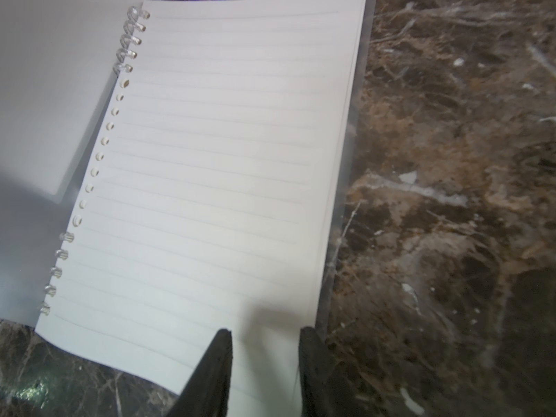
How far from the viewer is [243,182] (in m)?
0.12

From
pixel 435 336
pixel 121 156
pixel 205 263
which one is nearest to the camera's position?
pixel 435 336

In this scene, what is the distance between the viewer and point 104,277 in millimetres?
128

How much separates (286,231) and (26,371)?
0.18 metres

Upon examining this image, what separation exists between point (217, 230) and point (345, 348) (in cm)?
7.8

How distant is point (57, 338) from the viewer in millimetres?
130

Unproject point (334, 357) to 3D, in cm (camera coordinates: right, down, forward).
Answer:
(2.4, 6.0, 10.3)

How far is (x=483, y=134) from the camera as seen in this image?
0.11 metres

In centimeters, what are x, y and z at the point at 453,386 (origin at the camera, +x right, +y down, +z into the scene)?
(6.7, 6.4, 9.3)

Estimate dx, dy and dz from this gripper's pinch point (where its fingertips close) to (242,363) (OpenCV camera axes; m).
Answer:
(-0.012, 0.017, 0.013)

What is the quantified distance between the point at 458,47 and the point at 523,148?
0.175ft

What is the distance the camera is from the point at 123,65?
15.4 cm

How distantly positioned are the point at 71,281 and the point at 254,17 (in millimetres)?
184

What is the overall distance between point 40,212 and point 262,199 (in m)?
0.15

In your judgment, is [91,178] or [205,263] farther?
[91,178]

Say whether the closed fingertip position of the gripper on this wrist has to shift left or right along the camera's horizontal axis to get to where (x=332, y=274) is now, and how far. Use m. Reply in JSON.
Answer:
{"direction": "right", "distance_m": 0.029}

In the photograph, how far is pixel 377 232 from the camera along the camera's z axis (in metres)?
0.11

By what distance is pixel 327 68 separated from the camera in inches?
4.95

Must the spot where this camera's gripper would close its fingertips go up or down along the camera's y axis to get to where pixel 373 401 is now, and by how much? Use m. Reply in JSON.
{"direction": "down", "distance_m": 0.023}

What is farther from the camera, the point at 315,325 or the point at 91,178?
the point at 91,178

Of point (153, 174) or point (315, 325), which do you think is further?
point (153, 174)

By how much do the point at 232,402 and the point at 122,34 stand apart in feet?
0.75

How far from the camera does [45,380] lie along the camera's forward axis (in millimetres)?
129

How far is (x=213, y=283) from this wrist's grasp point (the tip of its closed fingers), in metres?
0.04

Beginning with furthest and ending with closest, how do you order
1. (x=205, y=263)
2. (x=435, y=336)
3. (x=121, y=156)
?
1. (x=121, y=156)
2. (x=205, y=263)
3. (x=435, y=336)

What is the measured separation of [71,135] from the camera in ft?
0.50

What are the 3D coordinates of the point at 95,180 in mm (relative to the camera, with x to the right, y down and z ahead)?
(-115, -16, 140)
